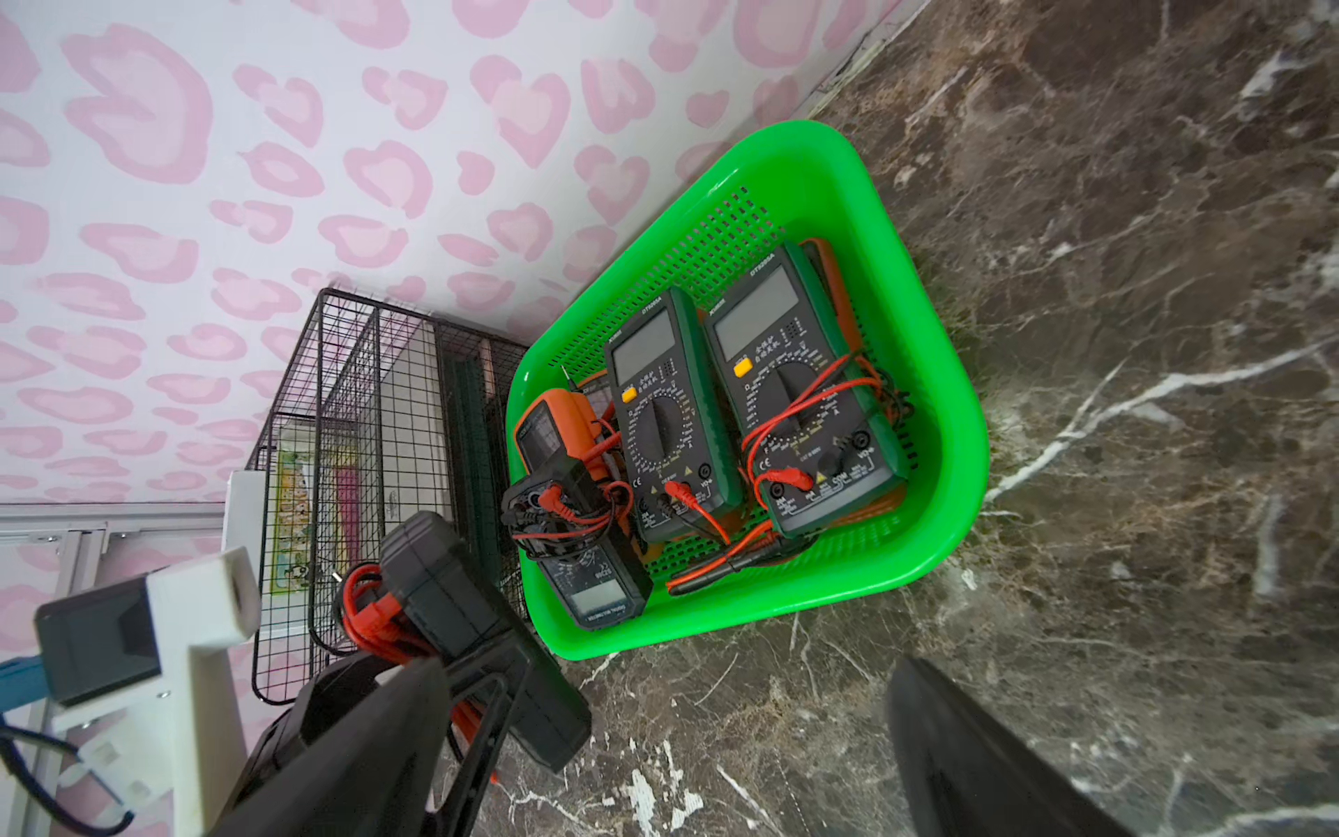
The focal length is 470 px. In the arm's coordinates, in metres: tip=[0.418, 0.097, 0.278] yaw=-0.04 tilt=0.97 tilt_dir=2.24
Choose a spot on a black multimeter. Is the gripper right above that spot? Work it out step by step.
Black multimeter: at (671, 420)
Spot straight below the gripper: (967, 585)
Error right in the image ≈ -0.147 m
Error up in the image ≈ 0.099 m
Image right, in the arm's axes = (cos(yaw), sin(yaw)) = (cos(-0.04), sin(-0.04)) = (0.999, -0.040)
Image up, in the arm's axes = (-sin(yaw), cos(yaw)) = (0.040, 0.999)
Move = error right × image right + error up × image up = -0.147 × (0.999, -0.040) + 0.099 × (0.040, 0.999) = (-0.143, 0.105) m
Target = tip + move = (0.418, 0.097) + (-0.143, 0.105) = (0.275, 0.202) m
Length of the move = √((-0.143)² + 0.105²) = 0.177 m
Lined up (within 0.02 m)? 0.177 ≥ 0.02, so no
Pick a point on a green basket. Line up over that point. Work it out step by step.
Green basket: at (788, 184)
Spot straight below the gripper: (967, 585)
Error right in the image ≈ -0.062 m
Error up in the image ≈ 0.243 m
Image right, in the arm's axes = (cos(yaw), sin(yaw)) = (cos(-0.04), sin(-0.04)) = (0.999, -0.040)
Image up, in the arm's axes = (-sin(yaw), cos(yaw)) = (0.040, 0.999)
Move = error right × image right + error up × image up = -0.062 × (0.999, -0.040) + 0.243 × (0.040, 0.999) = (-0.052, 0.245) m
Target = tip + move = (0.418, 0.097) + (-0.052, 0.245) = (0.366, 0.342) m
Length of the move = √((-0.052)² + 0.245²) = 0.250 m
Lined up before moving (within 0.02 m)? 0.250 ≥ 0.02, so no
